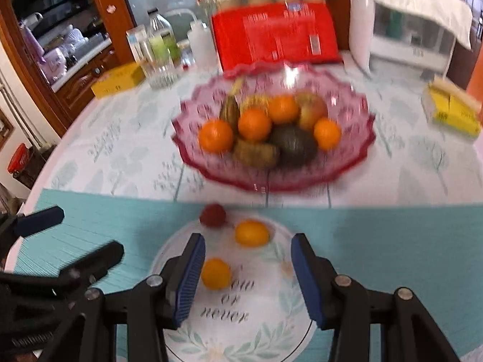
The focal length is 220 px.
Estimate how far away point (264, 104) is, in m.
0.297
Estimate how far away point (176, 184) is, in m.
0.313
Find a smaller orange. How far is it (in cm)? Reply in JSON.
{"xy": [327, 132], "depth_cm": 25.6}
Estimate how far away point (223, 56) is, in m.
0.429
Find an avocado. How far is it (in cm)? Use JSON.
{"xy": [295, 143], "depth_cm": 24.9}
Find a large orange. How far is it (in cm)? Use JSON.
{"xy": [256, 125], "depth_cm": 26.4}
